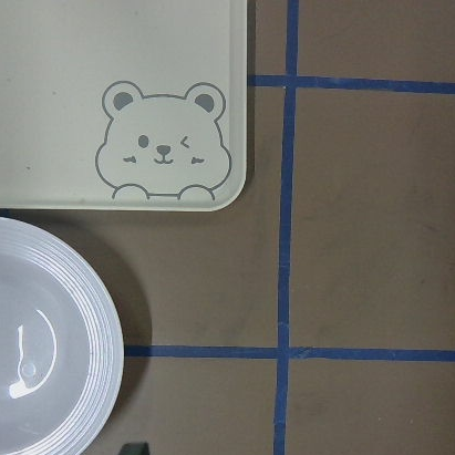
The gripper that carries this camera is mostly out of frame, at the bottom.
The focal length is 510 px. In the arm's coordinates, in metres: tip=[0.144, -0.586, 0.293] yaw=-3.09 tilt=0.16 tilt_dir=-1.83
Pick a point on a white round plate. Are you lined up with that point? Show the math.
White round plate: at (16, 340)
Where the gripper would land: (264, 344)
Offset right in the picture ≈ -0.214 m
Offset up in the picture ≈ 0.009 m
Picture right, in the arm's axes = (cos(yaw), sin(yaw)) = (cos(-3.09), sin(-3.09)) = (-0.999, -0.052)
Picture up, in the arm's axes = (-sin(yaw), cos(yaw)) = (0.052, -0.999)
Move = offset right * picture right + offset up * picture up = -0.214 * (-0.999, -0.052) + 0.009 * (0.052, -0.999) = (0.214, 0.002) m
Goal = tip + move = (0.144, -0.586) + (0.214, 0.002) = (0.358, -0.584) m
Length of the move = sqrt(0.214^2 + 0.002^2) = 0.214 m
Lined up (within 0.02 m)? 0.214 >= 0.02, so no
